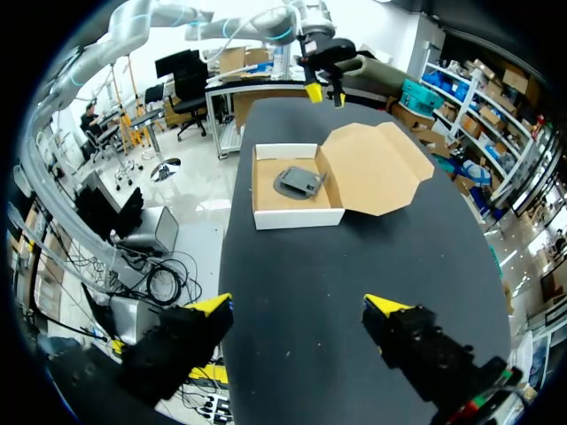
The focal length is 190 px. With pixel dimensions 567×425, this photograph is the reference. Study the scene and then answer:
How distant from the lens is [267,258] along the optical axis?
27.9cm

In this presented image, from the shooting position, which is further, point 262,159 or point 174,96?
point 174,96

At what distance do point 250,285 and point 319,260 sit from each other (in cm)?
11.1

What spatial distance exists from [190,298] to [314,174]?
86.4 cm

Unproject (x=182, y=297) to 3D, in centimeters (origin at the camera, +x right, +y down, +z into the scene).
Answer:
(-58.8, 37.3, 78.9)

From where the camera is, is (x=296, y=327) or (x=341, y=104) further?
(x=341, y=104)

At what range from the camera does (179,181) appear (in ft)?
4.678

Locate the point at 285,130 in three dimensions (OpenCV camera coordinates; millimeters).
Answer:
(-30, -289, 507)

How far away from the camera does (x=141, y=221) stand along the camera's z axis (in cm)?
77.4

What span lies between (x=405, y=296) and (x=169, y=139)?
9.299ft

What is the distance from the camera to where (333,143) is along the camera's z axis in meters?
0.379

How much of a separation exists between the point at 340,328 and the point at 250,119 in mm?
639

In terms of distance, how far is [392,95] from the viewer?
1.577 m

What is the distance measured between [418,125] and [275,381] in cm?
234.7

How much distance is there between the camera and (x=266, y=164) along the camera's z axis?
0.397 metres

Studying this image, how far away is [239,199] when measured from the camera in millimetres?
343

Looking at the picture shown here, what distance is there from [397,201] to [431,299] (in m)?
0.190

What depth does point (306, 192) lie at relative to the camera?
1.104 ft

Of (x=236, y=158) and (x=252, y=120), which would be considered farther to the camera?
(x=236, y=158)

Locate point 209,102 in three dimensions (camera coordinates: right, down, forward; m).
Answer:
(-0.674, -0.972, 1.098)

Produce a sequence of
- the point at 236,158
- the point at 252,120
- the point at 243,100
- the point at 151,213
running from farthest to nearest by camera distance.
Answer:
the point at 236,158 > the point at 243,100 > the point at 151,213 > the point at 252,120

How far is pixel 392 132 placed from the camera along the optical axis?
0.319 m

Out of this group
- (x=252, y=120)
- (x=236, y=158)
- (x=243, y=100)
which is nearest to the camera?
(x=252, y=120)
